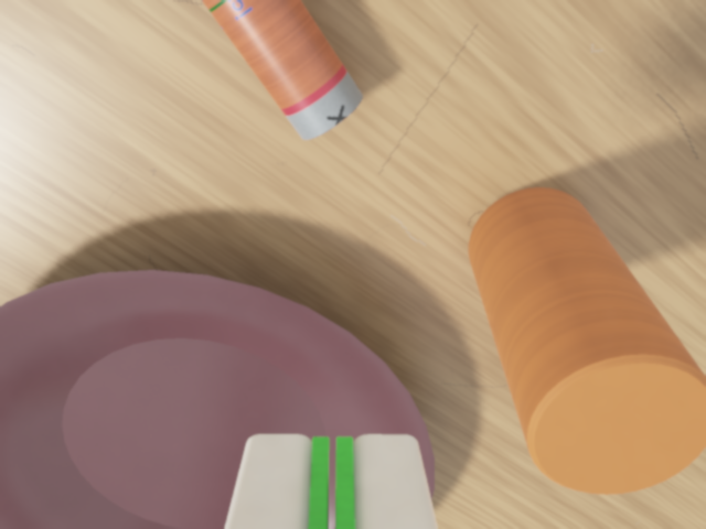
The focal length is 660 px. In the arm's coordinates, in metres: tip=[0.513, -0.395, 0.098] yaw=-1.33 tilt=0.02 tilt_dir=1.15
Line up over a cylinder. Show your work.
Cylinder: at (584, 348)
Where the gripper would land: (341, 195)
Offset right in the picture: about 0.046 m
Offset up in the picture: about 0.002 m
Picture right, in the arm's axes = (cos(yaw), sin(yaw)) = (cos(-1.33), sin(-1.33)) = (0.238, -0.971)
Picture up, in the arm's axes = (-sin(yaw), cos(yaw)) = (0.971, 0.238)
Move = offset right * picture right + offset up * picture up = 0.046 * (0.238, -0.971) + 0.002 * (0.971, 0.238) = (0.013, -0.044) m
Target = tip + move = (0.513, -0.395) + (0.013, -0.044) = (0.526, -0.439) m
Distance to move = sqrt(0.013^2 + (-0.044)^2) = 0.046 m
Lined up to begin with (within 0.02 m)? 0.046 >= 0.02, so no
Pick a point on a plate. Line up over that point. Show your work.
Plate: at (171, 397)
Where the gripper would land: (341, 195)
Offset right in the picture: about -0.053 m
Offset up in the picture: about -0.070 m
Picture right, in the arm's axes = (cos(yaw), sin(yaw)) = (cos(-1.33), sin(-1.33)) = (0.238, -0.971)
Picture up, in the arm's axes = (-sin(yaw), cos(yaw)) = (0.971, 0.238)
Move = offset right * picture right + offset up * picture up = -0.053 * (0.238, -0.971) + (-0.070) * (0.971, 0.238) = (-0.081, 0.035) m
Target = tip + move = (0.513, -0.395) + (-0.081, 0.035) = (0.432, -0.360) m
Distance to move = sqrt((-0.081)^2 + 0.035^2) = 0.088 m
Lined up to begin with (within 0.02 m)? 0.088 >= 0.02, so no
